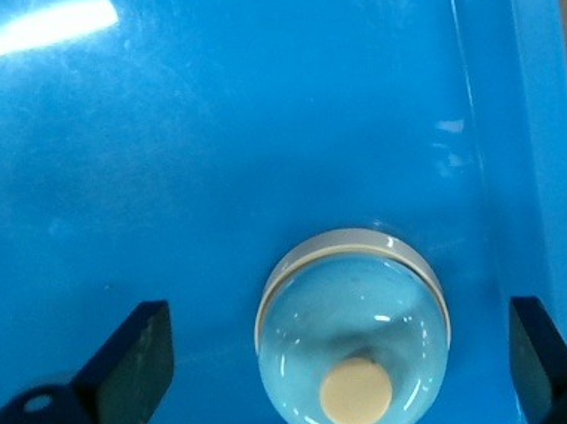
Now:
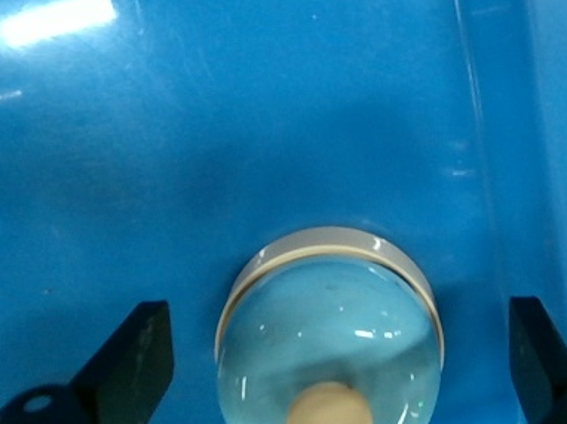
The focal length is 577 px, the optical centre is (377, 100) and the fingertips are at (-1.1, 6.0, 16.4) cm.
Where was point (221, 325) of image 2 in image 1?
[261, 314]
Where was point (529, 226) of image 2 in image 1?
[519, 221]
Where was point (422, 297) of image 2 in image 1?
[430, 287]
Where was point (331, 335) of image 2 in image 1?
[355, 319]
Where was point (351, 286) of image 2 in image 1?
[370, 279]
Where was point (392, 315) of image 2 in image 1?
[406, 302]
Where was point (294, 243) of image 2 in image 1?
[321, 243]
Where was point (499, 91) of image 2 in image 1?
[491, 97]
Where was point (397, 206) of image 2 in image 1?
[404, 206]
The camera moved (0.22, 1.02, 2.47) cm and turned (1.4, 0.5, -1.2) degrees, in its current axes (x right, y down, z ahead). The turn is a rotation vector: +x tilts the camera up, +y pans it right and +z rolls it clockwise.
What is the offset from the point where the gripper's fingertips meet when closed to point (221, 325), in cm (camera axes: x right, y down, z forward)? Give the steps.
Match in image 1: (261, 314)
Lens distortion: small
Corrected for the turn = (261, 314) rotated by (-1.4, -0.5, 1.2) degrees = (250, 328)
Disparity in x = 250 − 221 = 29 px
Pixels from centre = 250 − 377 = -127 px
Depth = (focal length × move right − pixels from centre × move ahead) / disparity = (577 × 0.22 − (-127) × 2.47) / 29 = (126.94 − (-313.69)) / 29 = 440.63 / 29 = 15.2 cm
Right of the camera = (x − centre x) × depth / focal length = (221 − 377) × 15.2 / 577 = -4.1 cm
Down from the camera = (y − centre y) × depth / focal length = (325 − 100) × 15.2 / 577 = 5.9 cm
Offset = (right, down, depth) − fingertips = (-4.1, 5.9, 15.2) − (-1.1, 6.0, 16.4) = (-3.0, -0.1, -1.2) cm
Would the fingertips close on that exact spot? maybe
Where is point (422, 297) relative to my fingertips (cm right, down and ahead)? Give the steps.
Match in image 1: (430, 287)
Lens distortion: small
Corrected for the turn = (430, 287) rotated by (-1.4, -0.5, 1.2) degrees = (421, 304)
Disparity in y = 304 − 297 = 7 px, too small to triangulate
Estimated depth ≈ 15.9 cm
Right of the camera = (x − centre x) × depth / focal length = (422 − 377) × 15.9 / 577 = 1.2 cm
Down from the camera = (y − centre y) × depth / focal length = (297 − 100) × 15.9 / 577 = 5.4 cm
Offset = (right, down, depth) − fingertips = (1.2, 5.4, 15.9) − (-1.1, 6.0, 16.4) = (2.3, -0.6, -0.5) cm
Would the fingertips close on that exact spot? maybe
